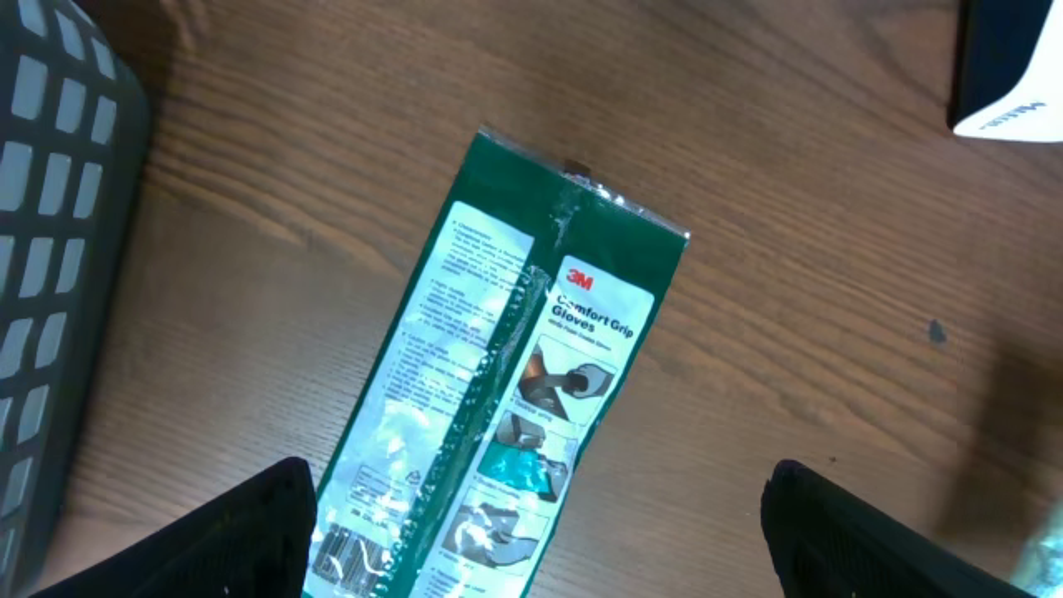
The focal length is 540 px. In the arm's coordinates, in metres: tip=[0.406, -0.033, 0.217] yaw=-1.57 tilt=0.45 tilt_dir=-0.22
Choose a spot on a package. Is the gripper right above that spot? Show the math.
Package: pixel (540, 281)
Where the gripper would land: (496, 351)
Error right in the picture ≈ 0.025 m
Error up in the picture ≈ 0.040 m
Picture right, in the arm's axes = (cos(yaw), sin(yaw)) = (cos(-1.57), sin(-1.57)) = (0.001, -1.000)
Picture up, in the arm's axes = (-sin(yaw), cos(yaw)) = (1.000, 0.001)
Move = error right × picture right + error up × picture up = 0.025 × (0.001, -1.000) + 0.040 × (1.000, 0.001) = (0.040, -0.025) m
Target = tip + move = (0.406, -0.033) + (0.040, -0.025) = (0.446, -0.058) m
Distance to move = √(0.040² + (-0.025)²) = 0.047 m
Lined up (within 0.02 m)? 0.047 ≥ 0.02, so no
